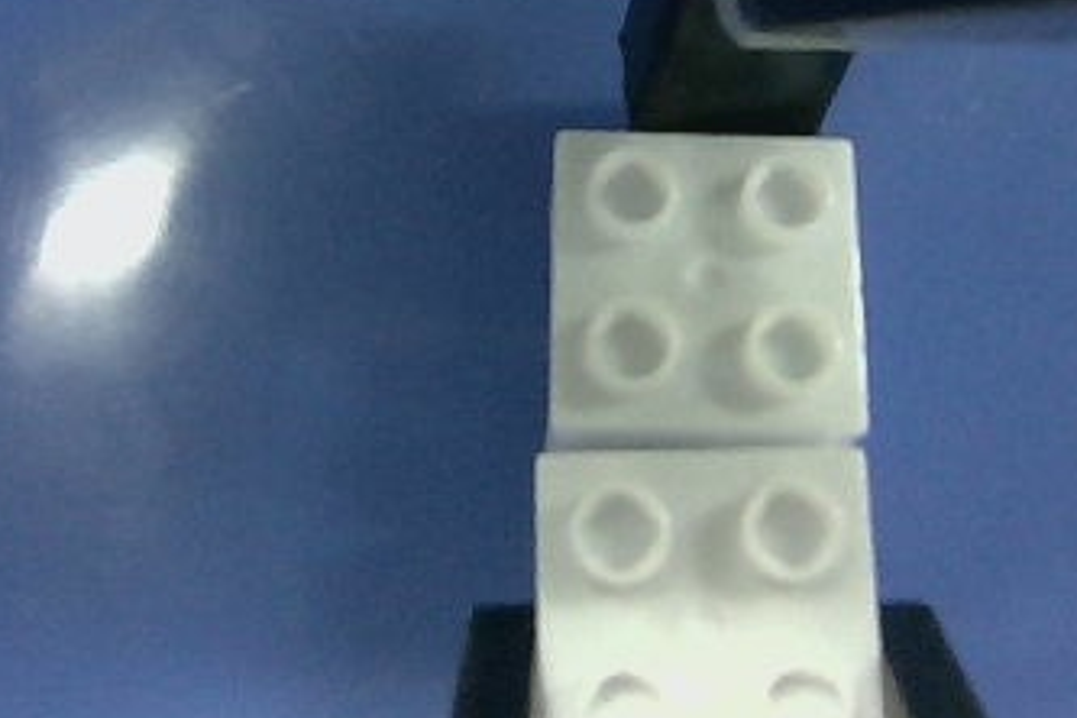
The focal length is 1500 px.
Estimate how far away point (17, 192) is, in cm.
17.6
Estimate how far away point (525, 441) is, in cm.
16.8
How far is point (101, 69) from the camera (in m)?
0.182
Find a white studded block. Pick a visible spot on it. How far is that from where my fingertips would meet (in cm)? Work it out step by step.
Where the fingertips would meet: at (699, 700), depth ≈ 16.0 cm
White studded block: at (706, 279), depth ≈ 15.4 cm
Ahead = object depth - fingertip depth = 15.4 - 16.0 = -0.6 cm
Right of the fingertips ≈ 0.0 cm
Down from the fingertips ≈ -4.5 cm
Total distance = sqrt(ahead^2 + right^2 + down^2) = sqrt((-0.6)^2 + 0.0^2 + (-4.5)^2) = 4.5 cm
